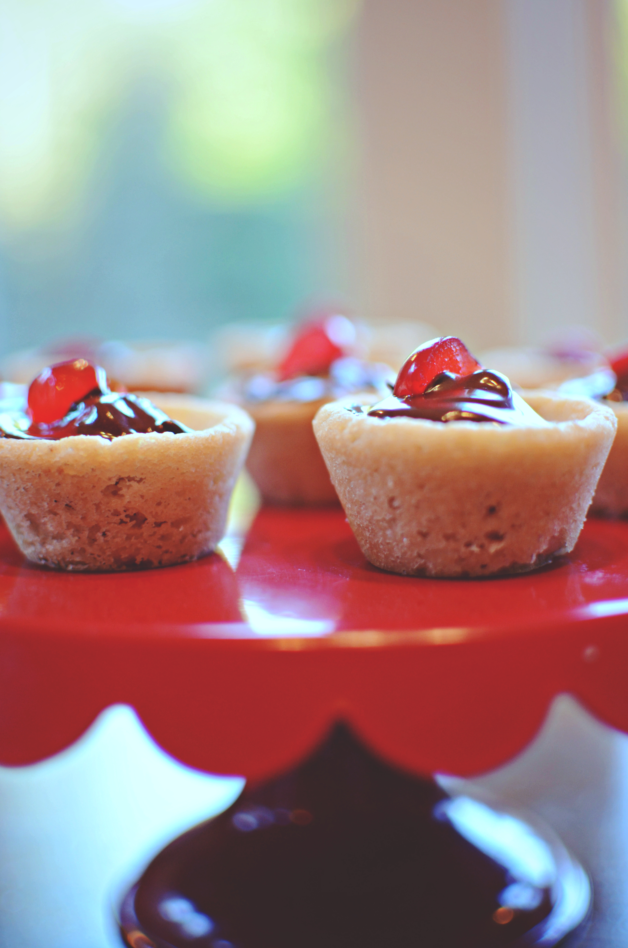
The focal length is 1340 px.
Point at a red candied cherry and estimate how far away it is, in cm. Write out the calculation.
Position in the image: (433, 365)
Edge pixels: (393, 389), (467, 349)
Span in the image = sqrt((467 - 393)^2 + (389 - 349)^2) = 84 px
Real span: about 1.4 cm
Depth = focal length * real span / span in the image = 1340 * 1.4 / 84 = 22.3 cm
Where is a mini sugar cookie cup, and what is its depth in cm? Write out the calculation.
Position in the image: (468, 486)
Edge pixels: (337, 489), (599, 475)
Span in the image = sqrt((599 - 337)^2 + (489 - 475)^2) = 262 px
Real span: about 4.0 cm
Depth = focal length * real span / span in the image = 1340 * 4.0 / 262 = 20.5 cm
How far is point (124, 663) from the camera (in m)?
0.181
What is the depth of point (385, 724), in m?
0.178
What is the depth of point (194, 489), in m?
0.221
